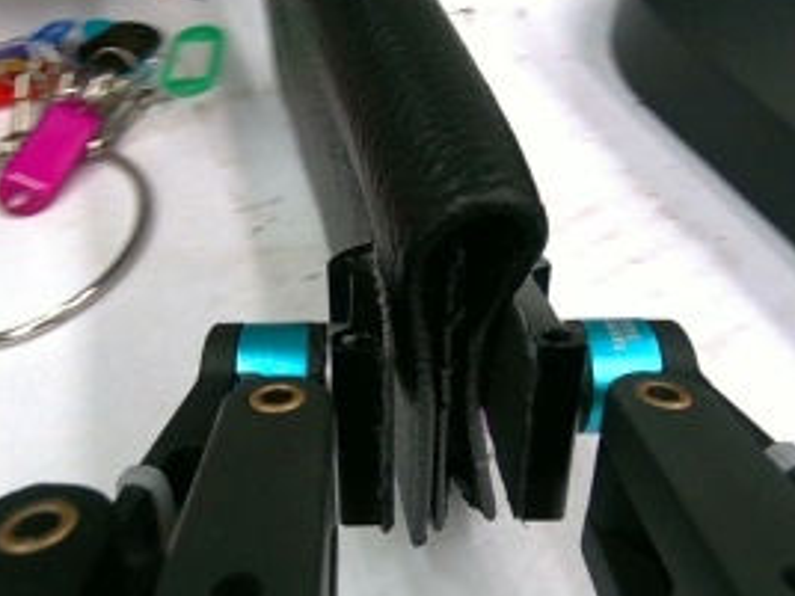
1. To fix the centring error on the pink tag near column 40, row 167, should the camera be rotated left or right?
left
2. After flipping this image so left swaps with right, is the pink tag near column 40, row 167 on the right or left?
right
